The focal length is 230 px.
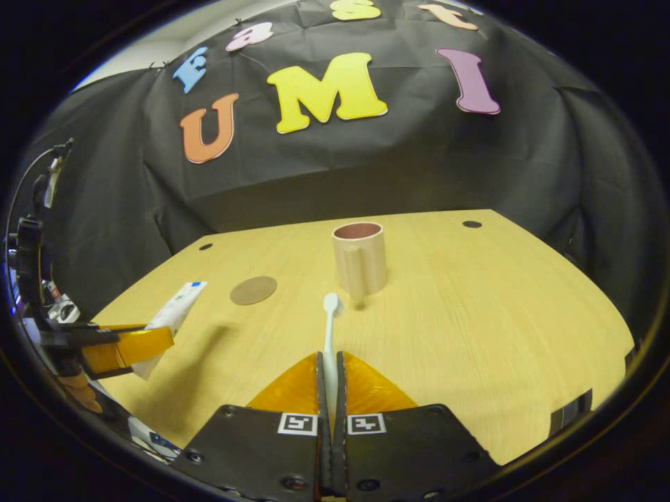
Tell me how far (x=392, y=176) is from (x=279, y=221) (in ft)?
1.350

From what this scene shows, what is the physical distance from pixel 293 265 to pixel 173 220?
76.9 centimetres

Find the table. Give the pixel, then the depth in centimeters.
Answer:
[479, 314], 22.1 centimeters

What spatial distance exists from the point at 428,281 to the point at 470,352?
0.152 m

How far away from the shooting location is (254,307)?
311mm

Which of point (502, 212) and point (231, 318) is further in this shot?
point (502, 212)

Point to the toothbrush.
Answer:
(329, 335)

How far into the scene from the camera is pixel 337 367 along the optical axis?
0.384ft

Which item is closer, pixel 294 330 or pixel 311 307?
pixel 294 330

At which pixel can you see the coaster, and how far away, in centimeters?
[253,290], 36.0 centimeters

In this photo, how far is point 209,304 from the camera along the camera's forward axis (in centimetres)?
33.0

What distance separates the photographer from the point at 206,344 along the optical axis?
23.8 centimetres

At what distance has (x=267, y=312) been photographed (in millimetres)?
298

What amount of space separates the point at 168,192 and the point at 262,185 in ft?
1.675

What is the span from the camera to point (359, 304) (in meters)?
0.289

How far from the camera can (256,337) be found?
24.9cm

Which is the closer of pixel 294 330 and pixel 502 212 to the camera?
pixel 294 330

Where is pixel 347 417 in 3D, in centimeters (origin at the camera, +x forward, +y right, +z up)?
(6.5, 0.5, -7.5)

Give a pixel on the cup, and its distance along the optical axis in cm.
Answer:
(360,256), 26.3 cm

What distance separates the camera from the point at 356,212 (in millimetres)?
695

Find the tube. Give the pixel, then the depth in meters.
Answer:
[169,321], 0.176 meters

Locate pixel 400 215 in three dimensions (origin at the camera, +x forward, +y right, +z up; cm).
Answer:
(65.2, 20.1, 12.3)
